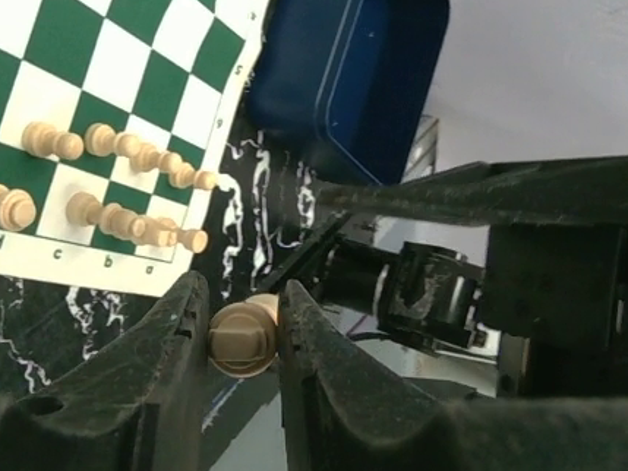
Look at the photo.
Q: Could you estimate how far the surface at (319, 364) is from the camera?
A: Around 9.1 centimetres
Q: Along the viewing direction, how far away is the surface at (133, 196)?
A: Around 34.5 centimetres
Q: How far off is the surface at (174, 429) from whoever took this picture?
A: Around 8.0 centimetres
